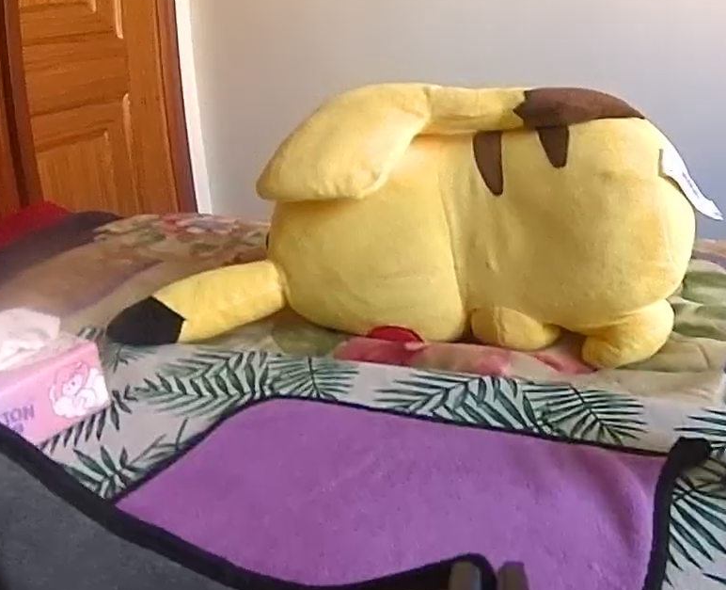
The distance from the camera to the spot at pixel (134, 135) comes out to 1.744 meters.
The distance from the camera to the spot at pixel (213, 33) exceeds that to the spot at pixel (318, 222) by 1.240 meters.
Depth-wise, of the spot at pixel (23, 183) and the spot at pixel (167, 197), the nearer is the spot at pixel (23, 183).
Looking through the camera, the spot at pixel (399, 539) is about 0.302 meters away.
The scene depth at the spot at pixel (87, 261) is 0.835 meters.
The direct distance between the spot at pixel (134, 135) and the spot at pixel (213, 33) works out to 0.355 meters.
